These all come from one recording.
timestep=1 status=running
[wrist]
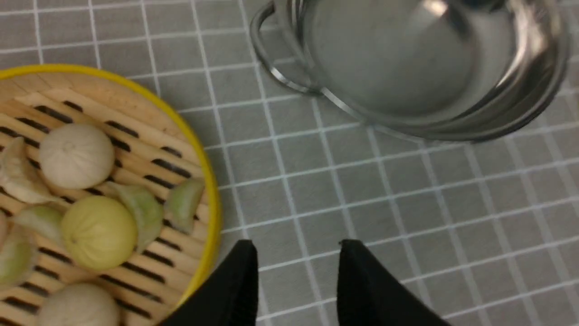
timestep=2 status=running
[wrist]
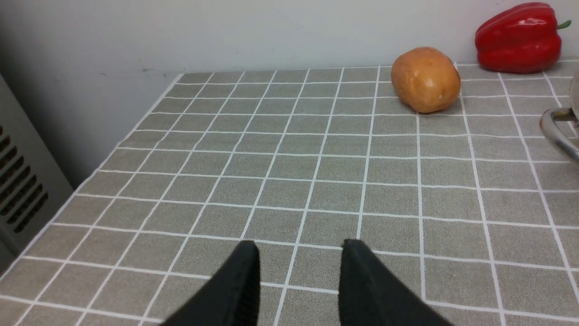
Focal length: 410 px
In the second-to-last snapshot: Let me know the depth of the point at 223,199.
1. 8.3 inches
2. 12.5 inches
2
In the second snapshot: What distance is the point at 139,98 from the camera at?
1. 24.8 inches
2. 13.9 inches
1
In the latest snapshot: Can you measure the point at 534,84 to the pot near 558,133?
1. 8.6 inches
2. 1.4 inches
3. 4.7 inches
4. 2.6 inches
1
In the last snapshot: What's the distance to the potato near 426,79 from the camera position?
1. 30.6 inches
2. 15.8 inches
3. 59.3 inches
2
